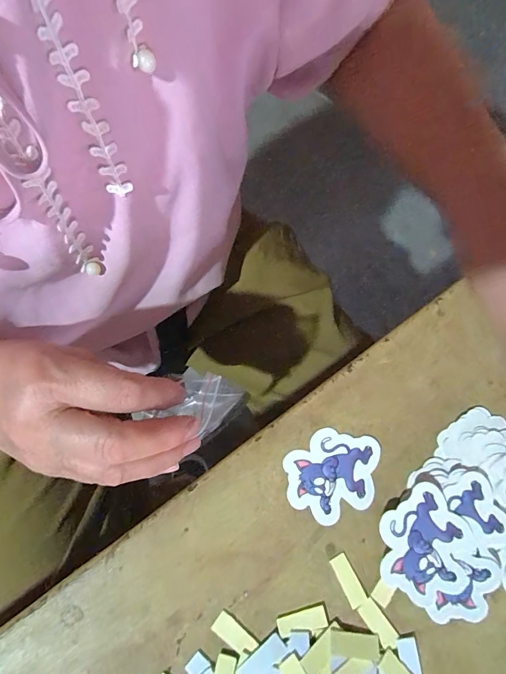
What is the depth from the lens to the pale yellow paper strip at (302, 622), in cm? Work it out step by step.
Edge pixels: (277, 630), (327, 617)
Actual size parallel to the image plane ≈ 3.0 cm
Size in the image = sqrt((327 - 277)^2 + (630 - 617)^2) = 52 px
Focal length ≈ 370 px
Distance = focal length * actual size / size in the image = 370 * 3.0 / 52 = 21.3 cm
